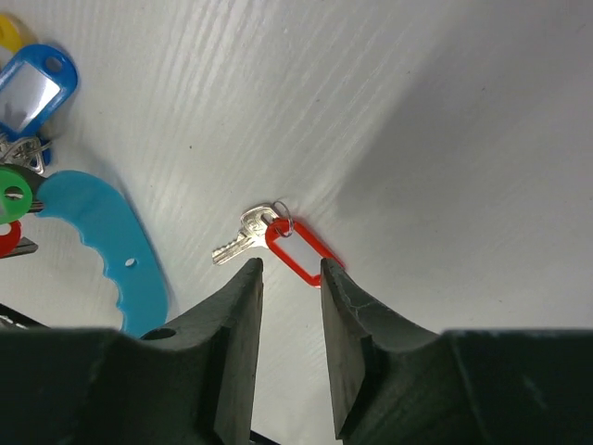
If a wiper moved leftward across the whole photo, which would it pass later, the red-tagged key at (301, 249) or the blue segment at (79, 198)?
the blue segment
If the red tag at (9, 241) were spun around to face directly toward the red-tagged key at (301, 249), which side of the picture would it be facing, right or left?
right
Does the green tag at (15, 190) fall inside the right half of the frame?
no
